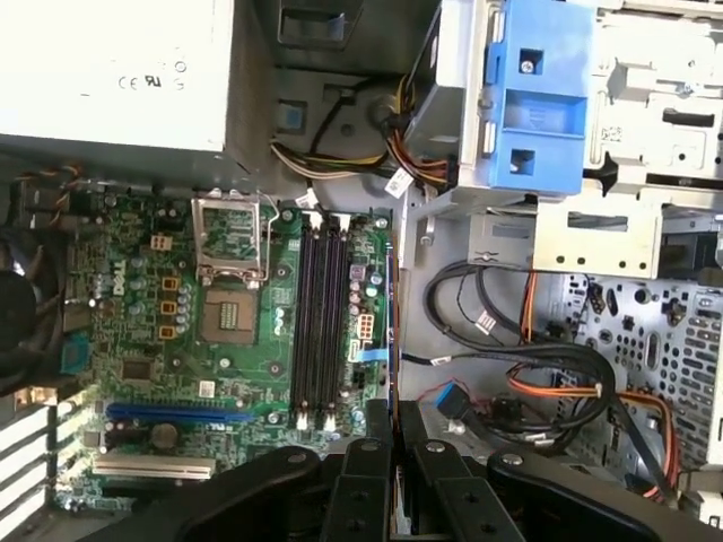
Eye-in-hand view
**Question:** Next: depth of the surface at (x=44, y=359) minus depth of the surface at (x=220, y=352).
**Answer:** -7.2 centimeters.

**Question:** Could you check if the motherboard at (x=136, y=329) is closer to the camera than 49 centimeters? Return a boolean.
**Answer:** True

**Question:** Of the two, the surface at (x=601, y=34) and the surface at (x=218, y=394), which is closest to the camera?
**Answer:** The surface at (x=601, y=34).

